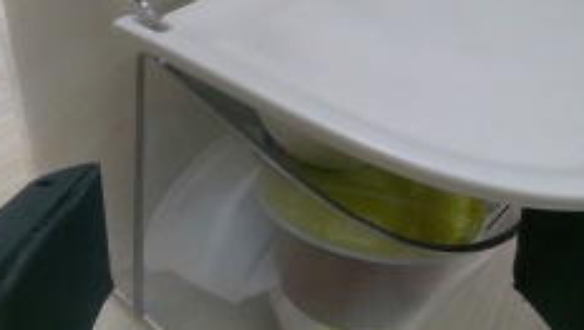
Input: Determine whether the spot at pixel (461, 313) or the spot at pixel (202, 326) is closer to the camera.
Output: The spot at pixel (202, 326).
Input: Depth order question: does the spot at pixel (356, 298) come after the spot at pixel (61, 265) going away from the camera? Return a boolean.
Output: True
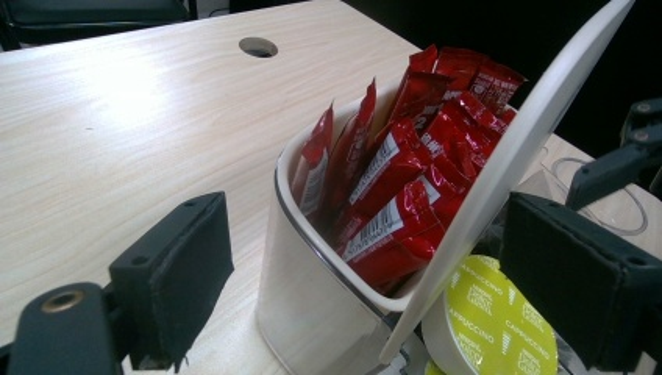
Input: Determine whether the spot at pixel (281, 130) or the spot at pixel (88, 292) is closer to the camera.
Output: The spot at pixel (88, 292).
Input: Depth order question: does the spot at pixel (239, 355) come after the spot at pixel (163, 347) going away from the camera? Return a boolean.
Output: True
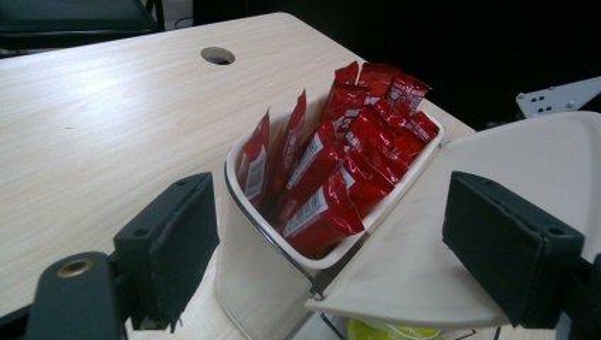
Input: Determine whether the spot at pixel (78, 57) or the spot at pixel (281, 177) is closer to the camera.
Output: The spot at pixel (281, 177).
Input: Depth order question: does the spot at pixel (274, 289) come after the spot at pixel (81, 288) going away from the camera? Return a boolean.
Output: True
